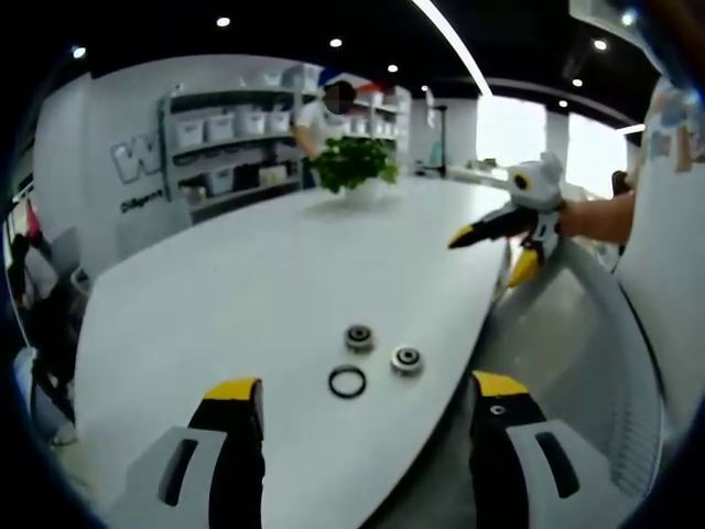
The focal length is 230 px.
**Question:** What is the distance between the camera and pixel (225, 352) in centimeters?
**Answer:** 29.6 centimeters

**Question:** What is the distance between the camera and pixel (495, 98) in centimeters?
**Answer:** 328.8 centimeters

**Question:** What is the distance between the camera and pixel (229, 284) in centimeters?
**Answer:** 46.0 centimeters

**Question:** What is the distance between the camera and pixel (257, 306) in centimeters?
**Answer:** 39.6 centimeters

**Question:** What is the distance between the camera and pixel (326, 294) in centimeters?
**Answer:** 42.5 centimeters

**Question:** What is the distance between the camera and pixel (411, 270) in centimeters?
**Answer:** 49.3 centimeters

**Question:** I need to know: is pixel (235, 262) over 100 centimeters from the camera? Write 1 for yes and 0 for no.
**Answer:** 0

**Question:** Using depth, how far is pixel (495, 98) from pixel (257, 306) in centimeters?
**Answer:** 553.1 centimeters

